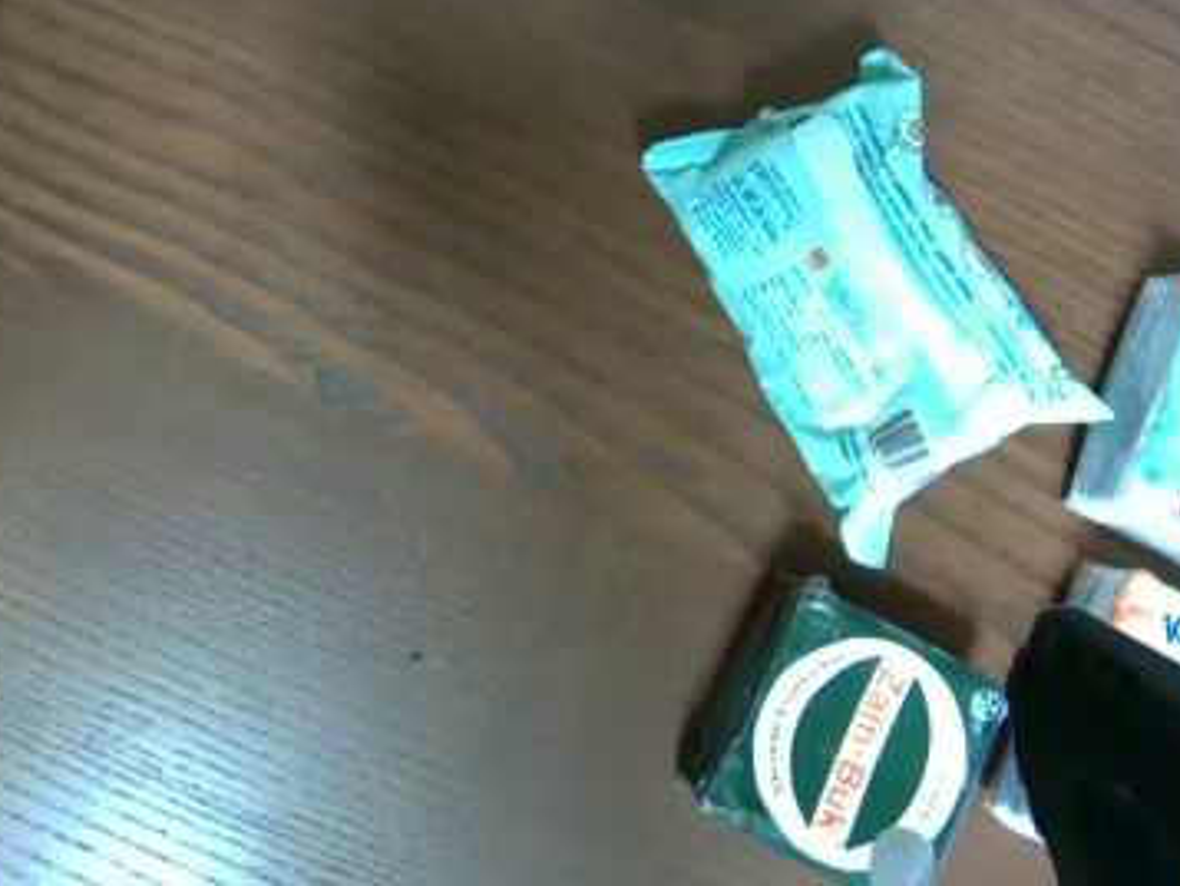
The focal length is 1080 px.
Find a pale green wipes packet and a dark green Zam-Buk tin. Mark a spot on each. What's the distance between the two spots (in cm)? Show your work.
Pale green wipes packet: pixel (910, 368), depth ≈ 27.2 cm
Dark green Zam-Buk tin: pixel (851, 722), depth ≈ 26.9 cm
Offset across the image ≈ 9.0 cm
Depth offset = 27.2 − 26.9 = 0.3 cm
Total distance = √(offset across the image² + depth offset²) = √(9.0² + 0.3²) = 9.0 cm
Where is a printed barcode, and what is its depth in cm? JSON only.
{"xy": [894, 438], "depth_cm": 27.3}
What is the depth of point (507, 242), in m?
0.303
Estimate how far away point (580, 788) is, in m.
0.284
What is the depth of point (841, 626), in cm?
27.2
